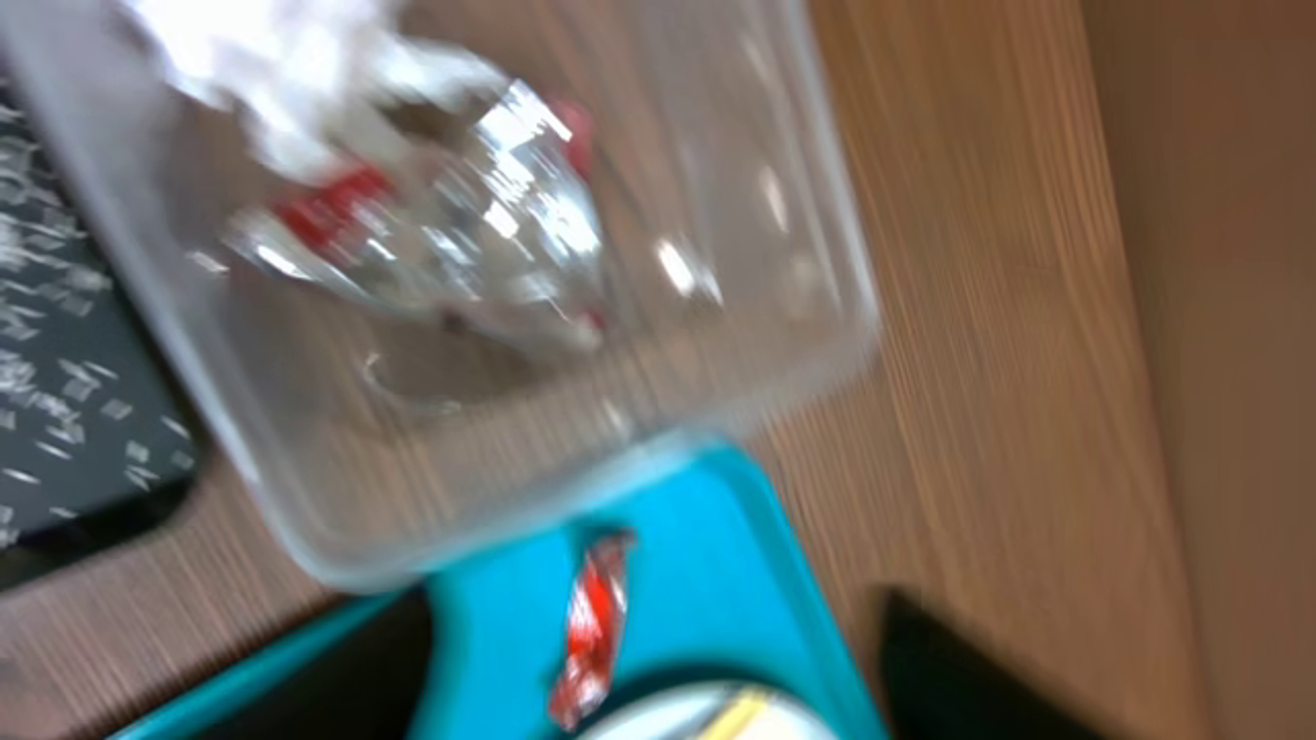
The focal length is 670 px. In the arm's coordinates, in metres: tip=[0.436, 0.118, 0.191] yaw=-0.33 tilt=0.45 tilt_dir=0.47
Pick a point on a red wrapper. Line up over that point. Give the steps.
Red wrapper: pixel (597, 613)
Spot straight below the gripper: (506, 391)
Gap right in the image: about 0.036 m
Gap up in the image: about -0.100 m
Image right, in the arm's axes = (cos(yaw), sin(yaw)) = (cos(-0.33), sin(-0.33)) = (0.946, -0.324)
Image up, in the arm's axes = (-sin(yaw), cos(yaw)) = (0.324, 0.946)
Move = gap right * image right + gap up * image up = 0.036 * (0.946, -0.324) + (-0.100) * (0.324, 0.946) = (0.002, -0.106) m
New position = tip + move = (0.436, 0.118) + (0.002, -0.106) = (0.438, 0.012) m
Length of the move = sqrt(0.002^2 + (-0.106)^2) = 0.106 m
Lined up before moving (within 0.02 m)? 0.106 >= 0.02, so no
